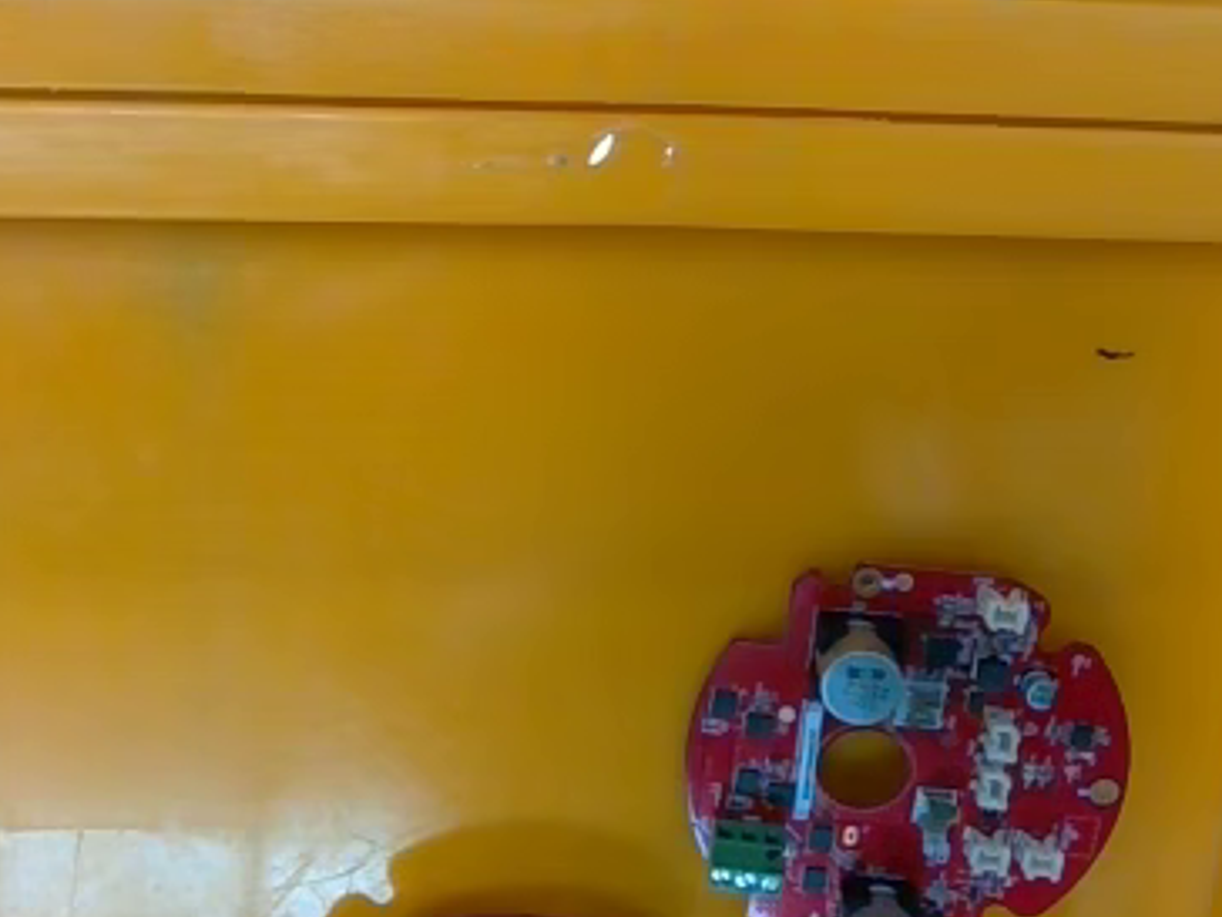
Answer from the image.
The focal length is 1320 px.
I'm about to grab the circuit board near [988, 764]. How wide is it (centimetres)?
9.1 centimetres

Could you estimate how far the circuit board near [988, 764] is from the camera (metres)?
0.272 metres

